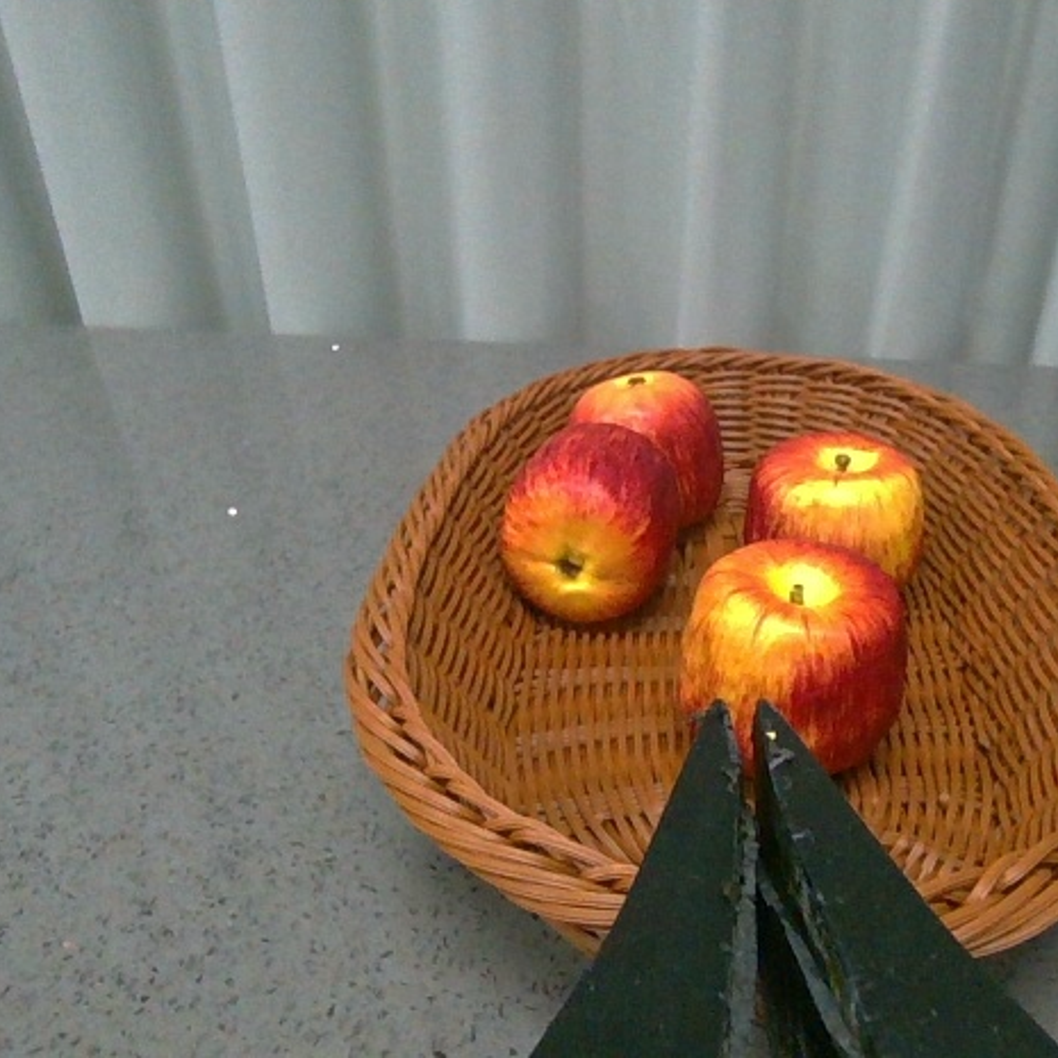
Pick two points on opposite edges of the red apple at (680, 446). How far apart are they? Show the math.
True size ≈ 6.6 cm
Edges: (610, 380), (721, 484)
Apparent size = √((721 − 610)² + (484 − 380)²) = 152 px
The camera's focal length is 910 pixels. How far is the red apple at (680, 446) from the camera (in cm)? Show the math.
Depth = focal length × true size ÷ apparent size = 910 × 6.6 ÷ 152 = 39.5 cm
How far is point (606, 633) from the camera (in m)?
0.35
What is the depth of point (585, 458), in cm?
32.9
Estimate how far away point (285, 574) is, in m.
0.40
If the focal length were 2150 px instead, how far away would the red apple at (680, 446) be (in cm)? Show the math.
Depth = focal length × true size ÷ apparent size = 2150 × 6.6 ÷ 152 = 93.4 cm
